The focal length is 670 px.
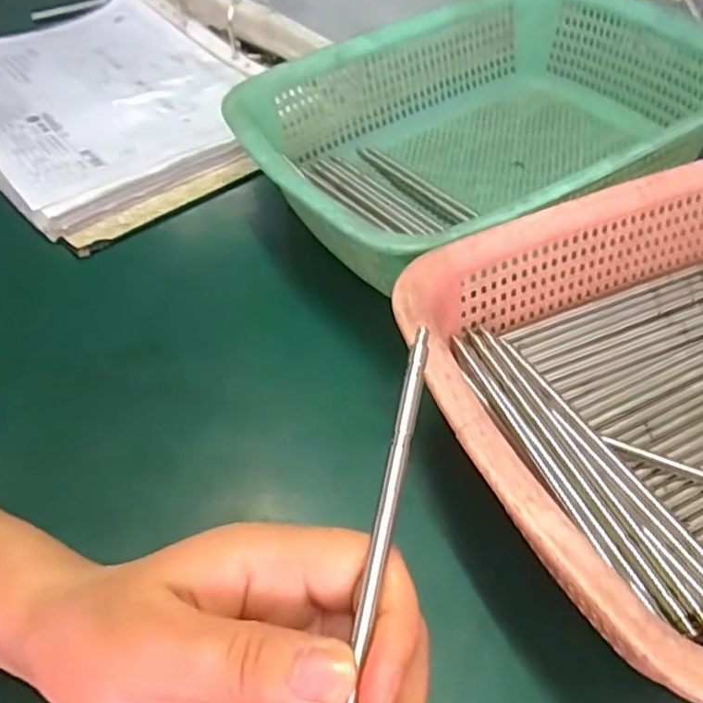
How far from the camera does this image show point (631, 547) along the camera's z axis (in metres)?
0.251

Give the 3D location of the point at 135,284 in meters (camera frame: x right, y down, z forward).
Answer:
(-0.134, -0.042, 0.419)

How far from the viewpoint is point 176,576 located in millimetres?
183

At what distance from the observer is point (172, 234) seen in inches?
17.91

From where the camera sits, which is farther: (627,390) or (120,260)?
(120,260)

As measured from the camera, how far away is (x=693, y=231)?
1.200 feet

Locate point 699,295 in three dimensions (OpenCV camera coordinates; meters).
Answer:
(0.191, -0.031, 0.359)

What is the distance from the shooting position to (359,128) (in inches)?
19.69

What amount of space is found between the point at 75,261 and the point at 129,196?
62 millimetres

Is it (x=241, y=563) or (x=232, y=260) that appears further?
(x=232, y=260)

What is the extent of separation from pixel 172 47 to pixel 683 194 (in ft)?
1.518

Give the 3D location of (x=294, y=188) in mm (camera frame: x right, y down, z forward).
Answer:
(-30, -87, 358)

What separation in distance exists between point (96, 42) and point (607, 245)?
50.3 cm

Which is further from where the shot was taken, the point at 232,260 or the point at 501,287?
the point at 232,260

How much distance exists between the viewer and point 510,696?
248 mm

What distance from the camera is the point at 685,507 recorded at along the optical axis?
0.273 meters

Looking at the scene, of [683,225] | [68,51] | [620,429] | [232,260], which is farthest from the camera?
[68,51]

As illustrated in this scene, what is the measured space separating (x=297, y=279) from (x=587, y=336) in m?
0.177

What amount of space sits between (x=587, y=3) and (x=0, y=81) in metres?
0.469

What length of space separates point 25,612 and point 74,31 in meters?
0.601

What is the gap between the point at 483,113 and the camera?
0.528 m

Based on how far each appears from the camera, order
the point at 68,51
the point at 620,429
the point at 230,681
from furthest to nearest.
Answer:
the point at 68,51, the point at 620,429, the point at 230,681

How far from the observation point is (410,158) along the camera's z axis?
0.518 metres
